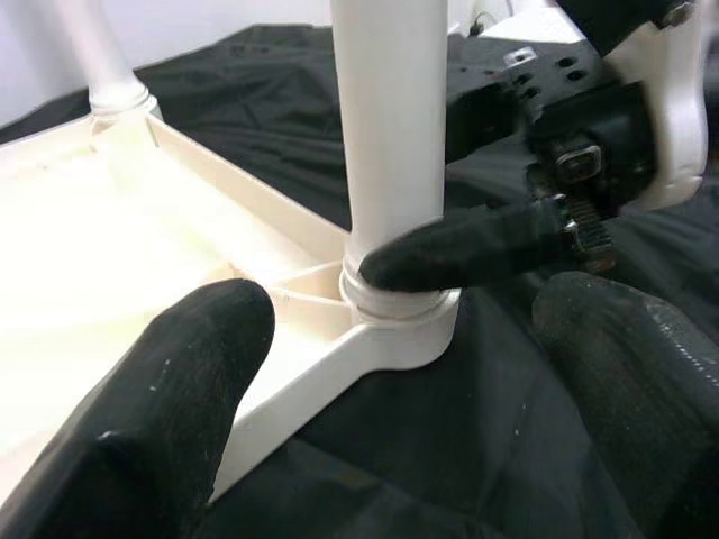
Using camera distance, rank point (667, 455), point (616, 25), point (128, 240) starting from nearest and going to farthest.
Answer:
point (667, 455) → point (616, 25) → point (128, 240)

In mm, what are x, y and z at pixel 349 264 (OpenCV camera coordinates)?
(-5, -1, 166)

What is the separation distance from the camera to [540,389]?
0.577ft

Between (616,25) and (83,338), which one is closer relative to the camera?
(616,25)

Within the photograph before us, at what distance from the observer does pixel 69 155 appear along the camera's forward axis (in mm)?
315

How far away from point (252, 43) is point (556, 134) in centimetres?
45.6

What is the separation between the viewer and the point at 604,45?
0.122m

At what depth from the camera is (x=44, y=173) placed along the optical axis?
0.309 meters

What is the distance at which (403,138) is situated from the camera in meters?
0.133

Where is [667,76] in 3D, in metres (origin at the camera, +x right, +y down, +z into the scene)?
(0.083, -0.052, 0.123)

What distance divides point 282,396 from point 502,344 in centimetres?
9.8

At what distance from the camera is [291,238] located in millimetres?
231

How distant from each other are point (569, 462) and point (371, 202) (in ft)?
0.364

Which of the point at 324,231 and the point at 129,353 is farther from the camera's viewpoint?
the point at 324,231

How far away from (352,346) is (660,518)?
11.1 cm

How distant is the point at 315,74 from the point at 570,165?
0.317m

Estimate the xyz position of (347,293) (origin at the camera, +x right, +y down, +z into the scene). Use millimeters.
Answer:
(-5, 9, 170)

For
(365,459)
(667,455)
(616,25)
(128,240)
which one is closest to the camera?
(667,455)

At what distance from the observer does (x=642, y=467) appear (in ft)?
0.210

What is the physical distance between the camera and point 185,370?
0.216ft

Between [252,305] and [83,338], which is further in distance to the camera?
[83,338]

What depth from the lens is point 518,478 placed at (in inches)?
6.00

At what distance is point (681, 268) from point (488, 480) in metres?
0.142
